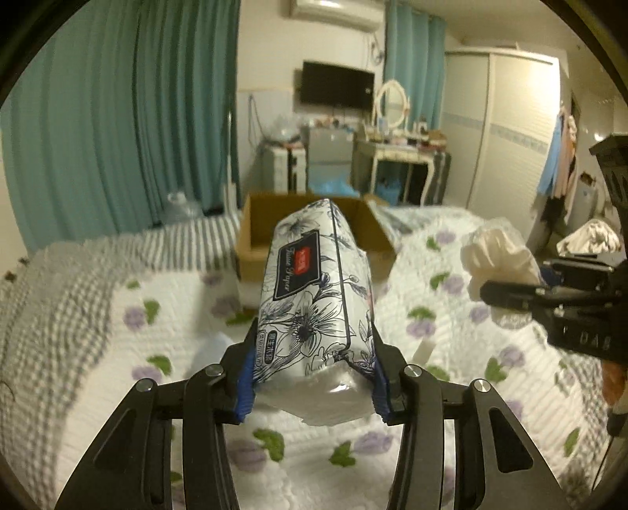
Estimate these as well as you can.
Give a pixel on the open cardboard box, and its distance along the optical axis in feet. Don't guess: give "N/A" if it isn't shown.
(255, 227), 1.4ft
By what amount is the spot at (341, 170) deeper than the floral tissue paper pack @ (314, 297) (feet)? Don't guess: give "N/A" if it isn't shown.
5.8ft
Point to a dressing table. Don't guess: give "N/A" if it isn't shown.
(397, 149)
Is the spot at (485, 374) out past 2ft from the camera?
No
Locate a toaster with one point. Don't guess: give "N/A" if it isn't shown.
N/A
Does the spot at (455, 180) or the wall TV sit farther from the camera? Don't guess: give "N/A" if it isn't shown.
The spot at (455, 180)
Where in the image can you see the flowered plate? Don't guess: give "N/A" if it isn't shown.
N/A
